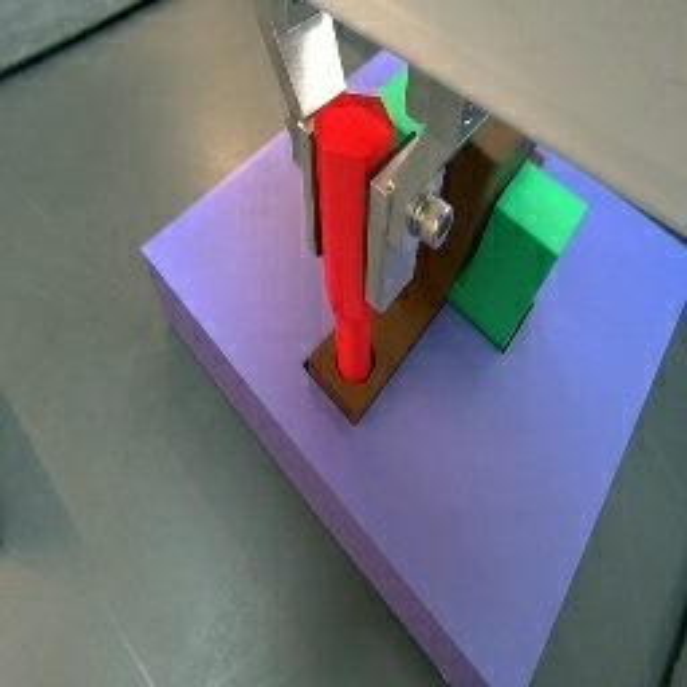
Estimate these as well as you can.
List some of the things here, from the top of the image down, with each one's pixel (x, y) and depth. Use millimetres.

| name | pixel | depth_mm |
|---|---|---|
| green block | [393, 95] | 200 |
| brown wooden block | [479, 173] | 156 |
| green block | [530, 226] | 172 |
| purple board | [470, 492] | 183 |

